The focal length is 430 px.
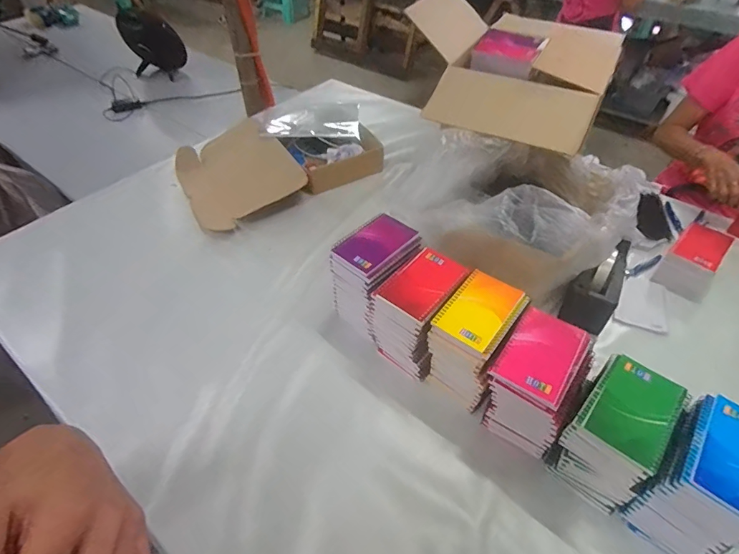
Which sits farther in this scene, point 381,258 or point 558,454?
point 381,258

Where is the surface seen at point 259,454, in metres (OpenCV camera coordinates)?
(-0.169, 0.273, 0.667)

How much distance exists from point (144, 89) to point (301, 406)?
1857mm

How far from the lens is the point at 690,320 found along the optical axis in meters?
0.818

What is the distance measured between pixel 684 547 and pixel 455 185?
62.1cm

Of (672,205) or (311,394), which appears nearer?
(311,394)

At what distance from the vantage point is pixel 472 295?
639 mm

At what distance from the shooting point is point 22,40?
6.309 ft

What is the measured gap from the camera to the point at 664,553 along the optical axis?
55.9cm

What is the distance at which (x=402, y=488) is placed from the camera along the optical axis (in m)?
0.618

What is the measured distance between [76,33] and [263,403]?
2.424 metres

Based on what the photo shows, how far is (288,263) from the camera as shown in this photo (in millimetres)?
936

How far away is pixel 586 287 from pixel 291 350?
537 millimetres

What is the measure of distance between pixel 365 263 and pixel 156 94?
176.9 centimetres

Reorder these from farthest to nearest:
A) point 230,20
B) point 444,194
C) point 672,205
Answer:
point 230,20 → point 672,205 → point 444,194

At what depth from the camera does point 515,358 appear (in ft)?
1.879

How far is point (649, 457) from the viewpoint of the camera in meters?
0.481

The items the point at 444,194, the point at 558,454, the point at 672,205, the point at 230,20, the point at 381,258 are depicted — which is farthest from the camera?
the point at 230,20

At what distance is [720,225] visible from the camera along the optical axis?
100.0cm

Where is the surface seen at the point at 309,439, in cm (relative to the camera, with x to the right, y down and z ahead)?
(-9.3, 25.4, 67.5)

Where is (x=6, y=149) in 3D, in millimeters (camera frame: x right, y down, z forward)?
(-1344, -474, 1603)

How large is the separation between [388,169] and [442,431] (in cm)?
72.8

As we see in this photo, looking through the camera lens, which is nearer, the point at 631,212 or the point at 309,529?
the point at 309,529
